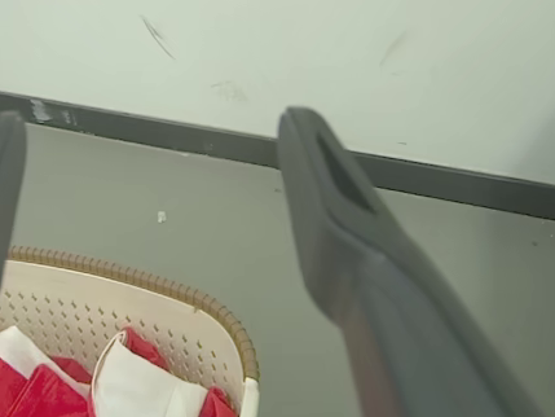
1. Given the spot at 60,12 and the basket at 118,298, return the one farther from the camera. Tell me briefly.
My answer is the spot at 60,12.
2. Given the spot at 133,398 and the spot at 471,361, return the one farther from the camera. Tell me briefly.
My answer is the spot at 133,398.
3. Given the spot at 211,330 and the spot at 186,237, return the one farther from the camera. Tell me briefly.
My answer is the spot at 186,237.
4. Given the spot at 503,413 and the spot at 118,253, return the one farther from the camera. Tell me briefly.
My answer is the spot at 118,253.
5. Kindly provide the distance between the basket at 118,298 and the spot at 503,413. [millimeters] Tell me briefly.
Straight line: 457 millimeters.
6. Based on this photo, what's the distance between the spot at 133,398 and the spot at 471,361? [millimeters] Tell me briefly.
approx 441 millimeters
7. how far is it the spot at 186,237 to the spot at 211,330
[millimeters] Tell me briefly.
Around 237 millimeters.
